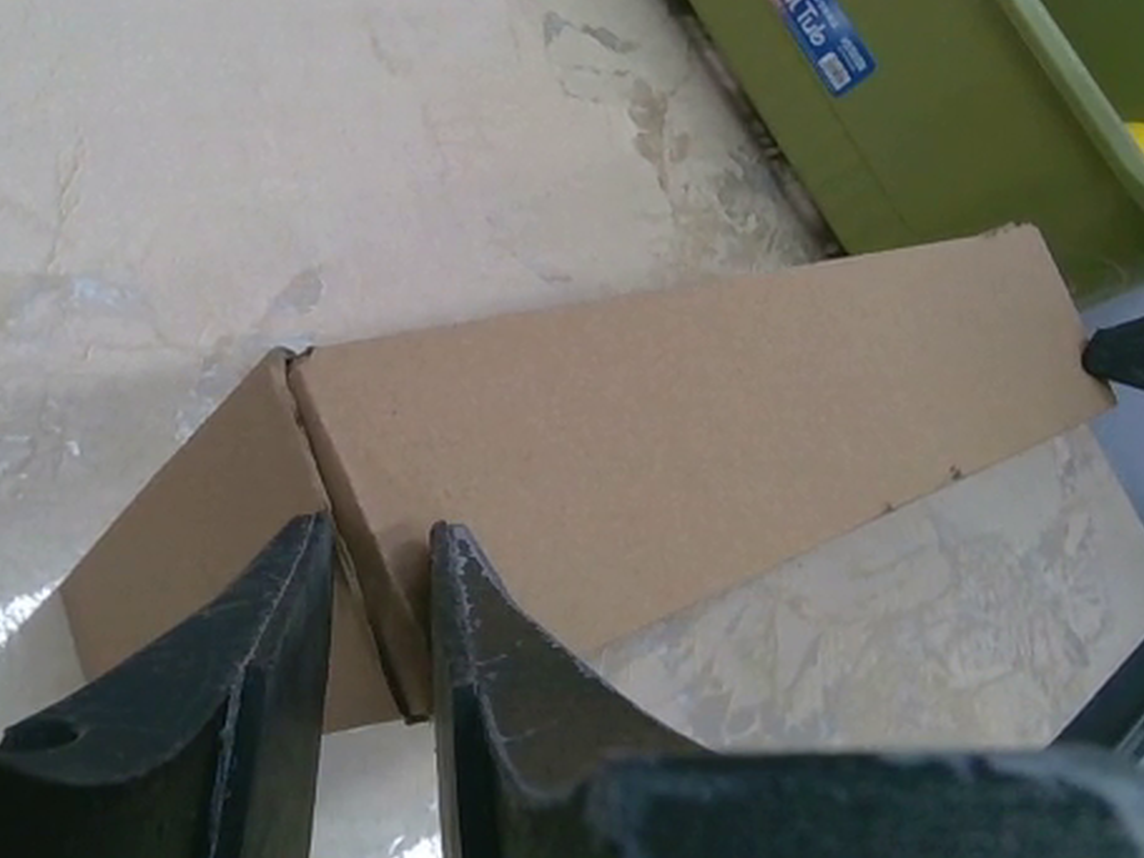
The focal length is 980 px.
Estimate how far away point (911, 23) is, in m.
0.469
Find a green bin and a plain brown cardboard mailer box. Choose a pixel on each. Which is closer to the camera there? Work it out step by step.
Green bin: pixel (999, 84), depth ~ 44.9 cm
Plain brown cardboard mailer box: pixel (643, 450), depth ~ 18.4 cm
Comparison: 18.4 < 44.9
Answer: plain brown cardboard mailer box
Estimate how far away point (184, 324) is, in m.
0.351
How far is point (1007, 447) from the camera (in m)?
0.246
